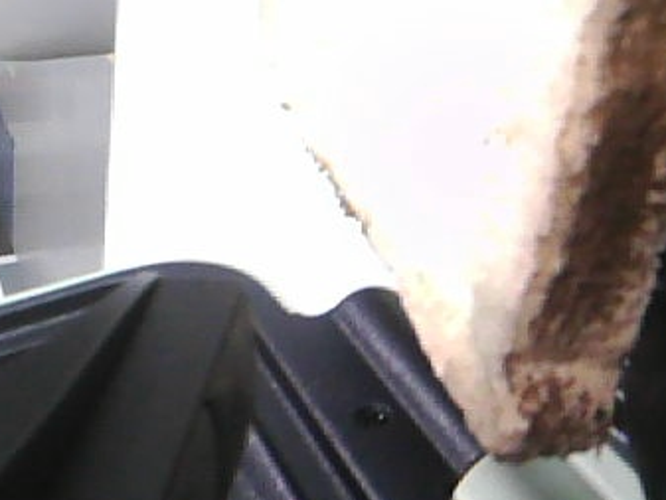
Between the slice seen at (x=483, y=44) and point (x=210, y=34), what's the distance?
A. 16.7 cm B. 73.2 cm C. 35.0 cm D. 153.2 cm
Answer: C. 35.0 cm
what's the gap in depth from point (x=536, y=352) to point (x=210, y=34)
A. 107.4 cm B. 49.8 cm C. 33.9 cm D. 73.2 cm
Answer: C. 33.9 cm
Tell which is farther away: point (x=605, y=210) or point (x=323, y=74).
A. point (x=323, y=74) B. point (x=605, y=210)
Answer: A. point (x=323, y=74)
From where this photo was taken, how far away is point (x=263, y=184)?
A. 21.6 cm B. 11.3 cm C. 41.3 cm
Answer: C. 41.3 cm
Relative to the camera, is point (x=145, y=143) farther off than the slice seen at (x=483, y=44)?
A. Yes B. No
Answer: A. Yes
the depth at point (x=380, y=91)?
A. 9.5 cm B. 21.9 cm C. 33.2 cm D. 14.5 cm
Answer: D. 14.5 cm
